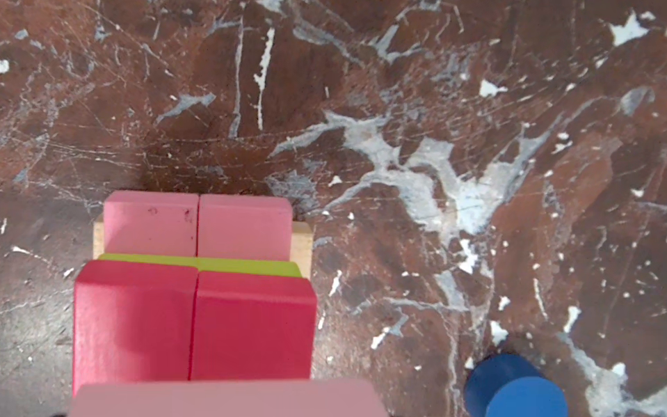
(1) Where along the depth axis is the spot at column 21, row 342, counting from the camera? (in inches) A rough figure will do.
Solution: 6 in
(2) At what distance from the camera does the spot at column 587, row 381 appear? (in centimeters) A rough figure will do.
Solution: 22 cm
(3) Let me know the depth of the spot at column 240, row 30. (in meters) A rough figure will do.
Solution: 0.16 m
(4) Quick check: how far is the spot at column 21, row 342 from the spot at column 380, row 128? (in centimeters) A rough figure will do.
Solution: 15 cm
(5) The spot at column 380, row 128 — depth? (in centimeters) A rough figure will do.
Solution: 18 cm
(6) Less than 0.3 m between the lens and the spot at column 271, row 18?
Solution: yes
